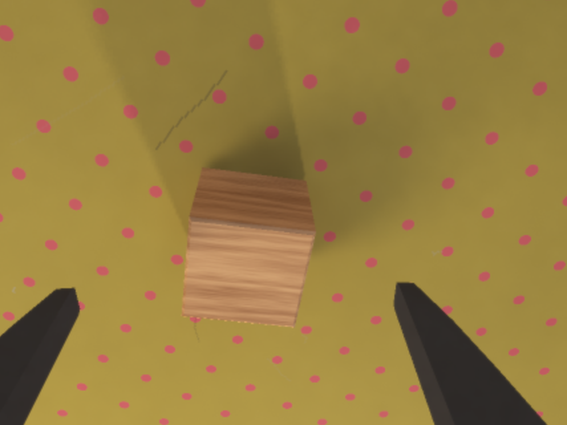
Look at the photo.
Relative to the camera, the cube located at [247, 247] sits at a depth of 0.147 m.
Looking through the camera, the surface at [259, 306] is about 0.158 m away.
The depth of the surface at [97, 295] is 0.201 m.
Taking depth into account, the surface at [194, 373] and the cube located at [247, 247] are 0.104 m apart.
